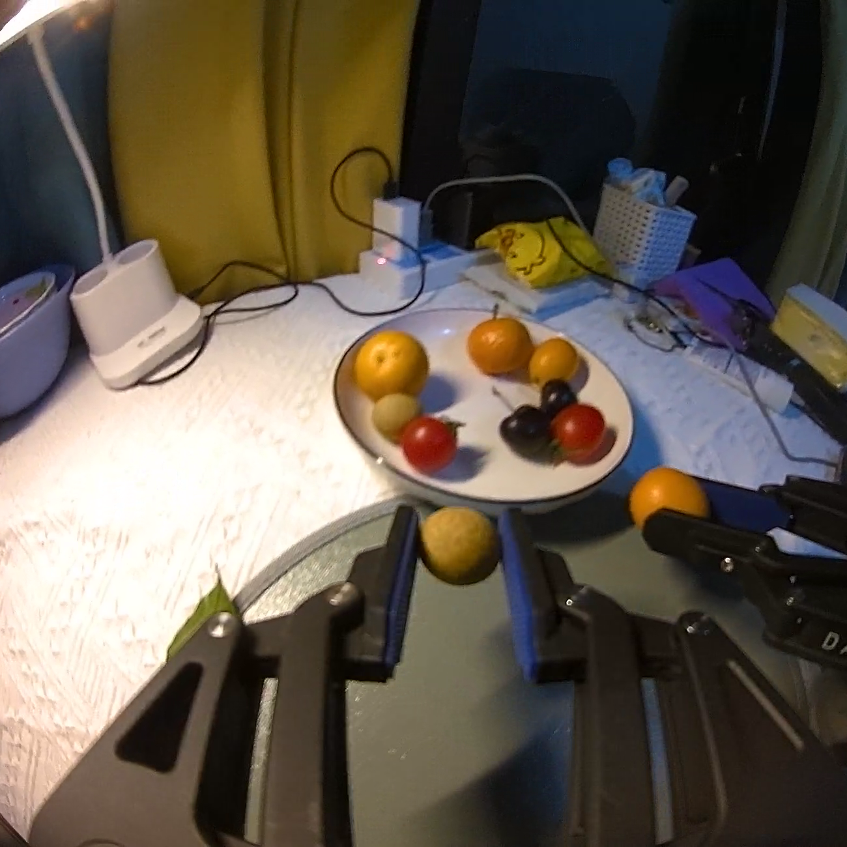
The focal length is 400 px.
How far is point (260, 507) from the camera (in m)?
0.182
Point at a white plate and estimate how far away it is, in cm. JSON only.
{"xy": [616, 417], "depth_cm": 23.2}
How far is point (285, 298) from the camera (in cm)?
33.7
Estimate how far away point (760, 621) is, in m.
0.155
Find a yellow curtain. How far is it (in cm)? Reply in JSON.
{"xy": [251, 131], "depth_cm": 22.1}
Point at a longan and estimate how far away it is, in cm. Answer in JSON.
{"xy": [459, 546], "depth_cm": 10.4}
